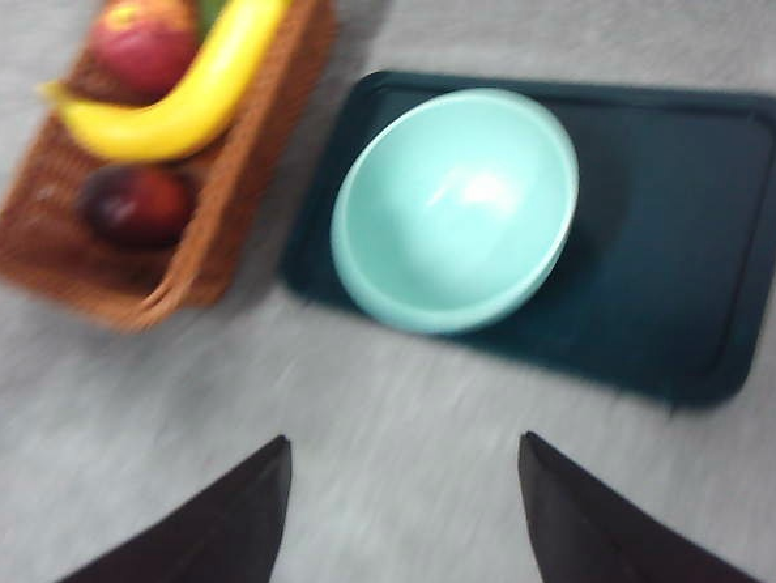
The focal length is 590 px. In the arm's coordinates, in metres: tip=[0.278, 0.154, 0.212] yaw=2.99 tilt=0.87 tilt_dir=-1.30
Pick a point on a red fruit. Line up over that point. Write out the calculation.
Red fruit: pixel (145, 39)
Where the gripper would land: (570, 515)
Error right in the image ≈ -0.232 m
Error up in the image ≈ 0.301 m
Image right, in the arm's axes = (cos(yaw), sin(yaw)) = (cos(2.99), sin(2.99)) = (-0.989, 0.151)
Image up, in the arm's axes = (-sin(yaw), cos(yaw)) = (-0.151, -0.989)
Move = error right × image right + error up × image up = -0.232 × (-0.989, 0.151) + 0.301 × (-0.151, -0.989) = (0.184, -0.333) m
Target = tip + move = (0.278, 0.154) + (0.184, -0.333) = (0.462, -0.179) m
Distance to move = √(0.184² + (-0.333)²) = 0.380 m
Lined up to begin with (within 0.02 m)? 0.380 ≥ 0.02, so no
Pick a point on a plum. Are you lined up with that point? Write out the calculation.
Plum: pixel (137, 204)
Where the gripper would land: (570, 515)
Error right in the image ≈ -0.232 m
Error up in the image ≈ 0.184 m
Image right, in the arm's axes = (cos(yaw), sin(yaw)) = (cos(2.99), sin(2.99)) = (-0.989, 0.151)
Image up, in the arm's axes = (-sin(yaw), cos(yaw)) = (-0.151, -0.989)
Move = error right × image right + error up × image up = -0.232 × (-0.989, 0.151) + 0.184 × (-0.151, -0.989) = (0.202, -0.217) m
Target = tip + move = (0.278, 0.154) + (0.202, -0.217) = (0.480, -0.063) m
Distance to move = √(0.202² + (-0.217)²) = 0.296 m
Lined up (within 0.02 m)? 0.296 ≥ 0.02, so no
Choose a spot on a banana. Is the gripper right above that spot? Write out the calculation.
Banana: pixel (184, 106)
Where the gripper would land: (570, 515)
Error right in the image ≈ -0.211 m
Error up in the image ≈ 0.256 m
Image right, in the arm's axes = (cos(yaw), sin(yaw)) = (cos(2.99), sin(2.99)) = (-0.989, 0.151)
Image up, in the arm's axes = (-sin(yaw), cos(yaw)) = (-0.151, -0.989)
Move = error right × image right + error up × image up = -0.211 × (-0.989, 0.151) + 0.256 × (-0.151, -0.989) = (0.170, -0.285) m
Target = tip + move = (0.278, 0.154) + (0.170, -0.285) = (0.448, -0.131) m
Distance to move = √(0.170² + (-0.285)²) = 0.332 m
Lined up (within 0.02 m)? 0.332 ≥ 0.02, so no
